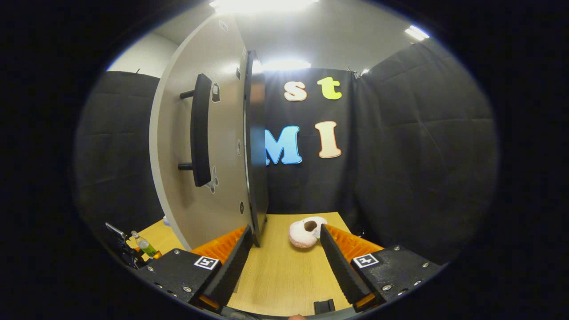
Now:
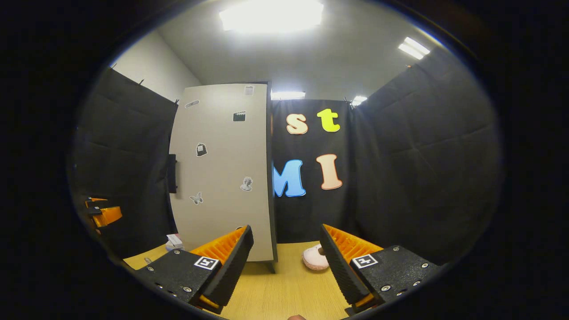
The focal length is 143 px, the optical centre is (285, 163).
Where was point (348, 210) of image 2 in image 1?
[346, 180]
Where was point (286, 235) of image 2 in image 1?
[278, 205]
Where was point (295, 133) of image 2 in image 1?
[293, 100]
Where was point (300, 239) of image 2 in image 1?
[292, 210]
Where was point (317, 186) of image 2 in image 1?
[314, 154]
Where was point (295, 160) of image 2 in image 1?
[292, 126]
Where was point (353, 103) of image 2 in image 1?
[357, 73]
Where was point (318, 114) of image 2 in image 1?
[318, 82]
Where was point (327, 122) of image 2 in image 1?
[328, 90]
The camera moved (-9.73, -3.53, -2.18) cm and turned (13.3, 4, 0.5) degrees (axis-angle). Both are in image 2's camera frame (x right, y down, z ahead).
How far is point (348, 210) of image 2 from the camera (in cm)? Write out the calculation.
Same point in image 1: (346, 180)
Lens distortion: too large to triangulate
Depth ≈ 96.8 cm
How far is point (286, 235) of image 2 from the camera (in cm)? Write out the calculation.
Same point in image 1: (278, 205)
Lens distortion: too large to triangulate
Depth ≈ 93.5 cm
